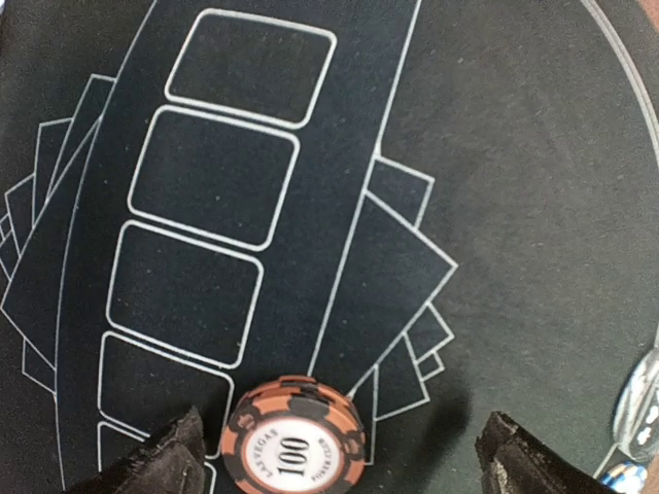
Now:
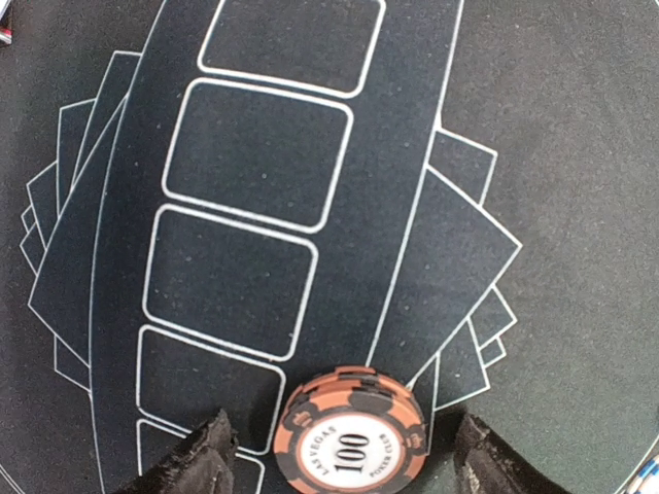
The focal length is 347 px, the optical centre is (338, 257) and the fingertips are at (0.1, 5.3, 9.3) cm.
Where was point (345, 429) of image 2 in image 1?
[285, 433]
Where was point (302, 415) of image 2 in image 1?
[245, 417]
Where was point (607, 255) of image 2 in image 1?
[545, 275]
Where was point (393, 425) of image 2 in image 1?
[331, 430]
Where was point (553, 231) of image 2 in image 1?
[488, 252]
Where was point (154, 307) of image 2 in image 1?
[116, 314]
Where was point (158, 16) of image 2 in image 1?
[132, 46]
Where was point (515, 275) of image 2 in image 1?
[450, 293]
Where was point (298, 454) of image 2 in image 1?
[243, 456]
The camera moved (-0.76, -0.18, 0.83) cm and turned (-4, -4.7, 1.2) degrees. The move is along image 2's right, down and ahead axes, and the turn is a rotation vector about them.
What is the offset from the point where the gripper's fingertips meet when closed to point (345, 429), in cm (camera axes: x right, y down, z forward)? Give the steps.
In image 1: (285, 433)
Lens distortion: too large to triangulate
Estimated depth ≈ 7.9 cm
Right of the camera ≈ 0.2 cm
Down from the camera ≈ 4.2 cm
From the fingertips = (right, down, depth) − fingertips = (0.2, 4.2, 7.9) − (0.1, 5.3, 9.3) = (0.1, -1.1, -1.4) cm
If I closed now, would that point be between the fingertips? maybe
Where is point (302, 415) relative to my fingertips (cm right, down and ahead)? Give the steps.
In image 1: (245, 417)
Lens distortion: too large to triangulate
Estimated depth ≈ 7.8 cm
Right of the camera ≈ -0.9 cm
Down from the camera ≈ 3.8 cm
From the fingertips = (right, down, depth) − fingertips = (-0.9, 3.8, 7.8) − (0.1, 5.3, 9.3) = (-1.0, -1.5, -1.5) cm
If I closed now, would that point be between the fingertips? no
